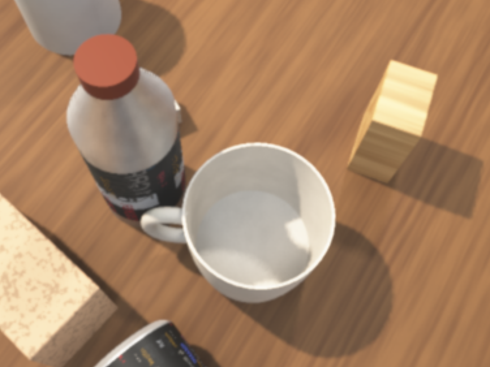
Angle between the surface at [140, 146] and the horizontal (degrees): 63 deg
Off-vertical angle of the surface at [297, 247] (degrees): 90 deg
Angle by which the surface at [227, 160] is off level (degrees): 88 deg
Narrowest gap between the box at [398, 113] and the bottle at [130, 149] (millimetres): 124 millimetres
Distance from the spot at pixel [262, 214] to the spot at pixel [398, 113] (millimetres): 121 millimetres
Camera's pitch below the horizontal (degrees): 68 deg
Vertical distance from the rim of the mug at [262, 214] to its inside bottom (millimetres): 70 millimetres
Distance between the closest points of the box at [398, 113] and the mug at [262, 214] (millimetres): 50 millimetres
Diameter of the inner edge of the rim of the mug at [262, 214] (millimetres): 90 millimetres
